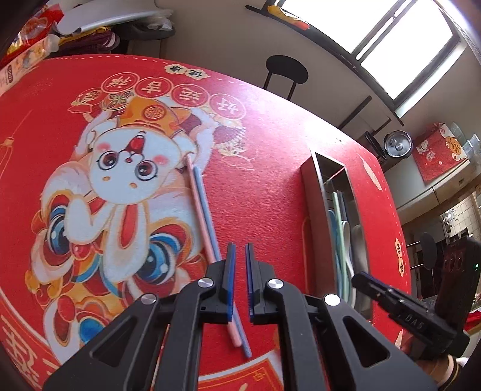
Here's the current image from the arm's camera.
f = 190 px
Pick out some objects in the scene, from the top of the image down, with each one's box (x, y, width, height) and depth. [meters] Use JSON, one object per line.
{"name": "black chair", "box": [263, 55, 45, 45], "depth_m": 0.698}
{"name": "pink chopstick", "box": [185, 154, 57, 193], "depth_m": 0.144}
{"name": "blue chopstick", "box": [193, 165, 59, 194], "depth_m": 0.142}

